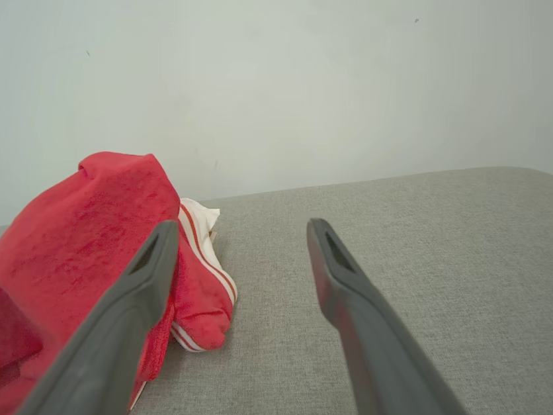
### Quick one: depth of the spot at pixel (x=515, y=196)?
15.1 inches

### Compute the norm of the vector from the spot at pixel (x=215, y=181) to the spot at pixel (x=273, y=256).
15.0 inches

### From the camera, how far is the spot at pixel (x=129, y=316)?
2.9 inches

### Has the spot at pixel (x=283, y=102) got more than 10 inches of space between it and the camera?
Yes

